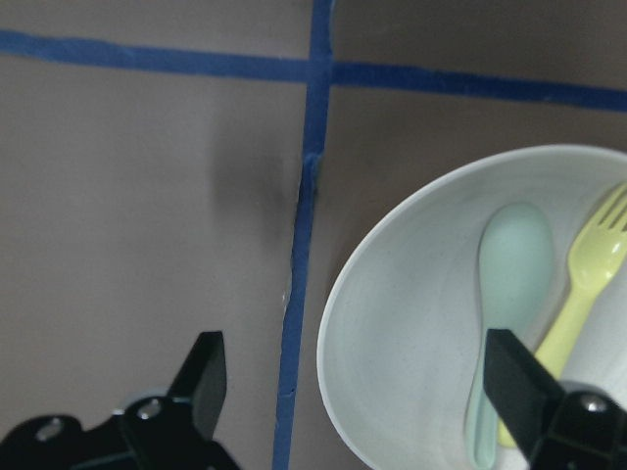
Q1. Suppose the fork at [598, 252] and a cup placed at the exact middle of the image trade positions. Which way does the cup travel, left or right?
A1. right

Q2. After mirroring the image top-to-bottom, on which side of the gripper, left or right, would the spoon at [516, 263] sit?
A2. right

